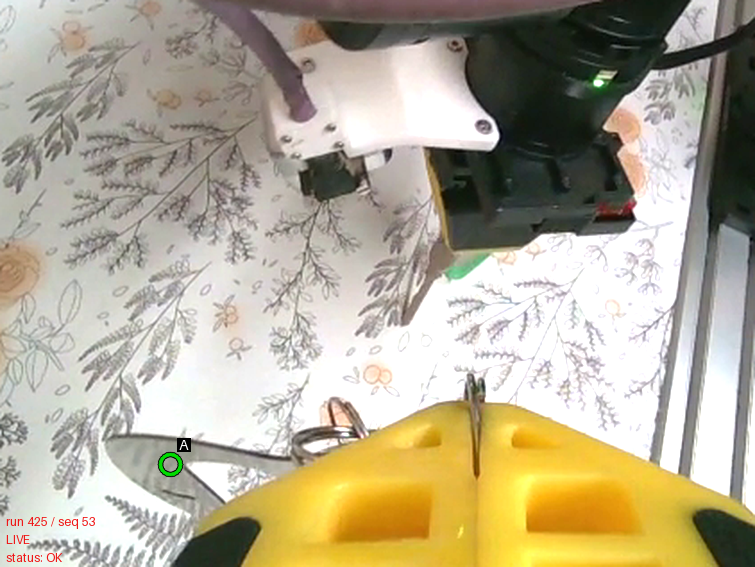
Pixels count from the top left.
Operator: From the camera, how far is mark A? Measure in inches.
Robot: 11.3 in.
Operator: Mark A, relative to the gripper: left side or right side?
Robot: Left.
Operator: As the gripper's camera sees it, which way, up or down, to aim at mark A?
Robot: Down.
